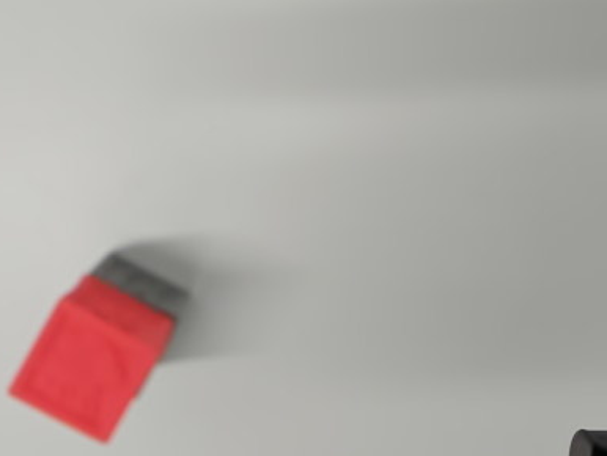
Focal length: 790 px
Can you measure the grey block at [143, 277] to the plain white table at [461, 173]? 195 mm
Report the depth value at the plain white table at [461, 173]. 468 mm
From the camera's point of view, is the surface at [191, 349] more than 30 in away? no
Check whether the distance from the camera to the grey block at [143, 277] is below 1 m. yes
